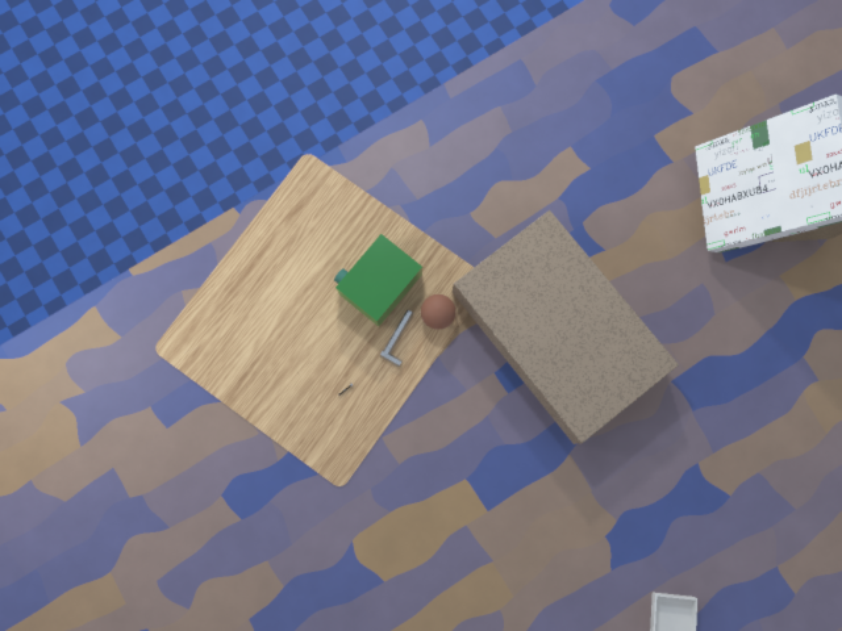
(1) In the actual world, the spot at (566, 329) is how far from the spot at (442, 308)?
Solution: 6 in
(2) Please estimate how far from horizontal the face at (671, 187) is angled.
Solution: 0°
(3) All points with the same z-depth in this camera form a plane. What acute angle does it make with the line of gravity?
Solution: 81°
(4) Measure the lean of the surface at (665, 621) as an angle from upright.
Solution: 90°
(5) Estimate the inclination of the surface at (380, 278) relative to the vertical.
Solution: 90°
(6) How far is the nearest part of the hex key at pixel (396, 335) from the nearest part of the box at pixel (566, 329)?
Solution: 2 in
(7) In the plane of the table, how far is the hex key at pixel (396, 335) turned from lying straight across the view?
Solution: 60°
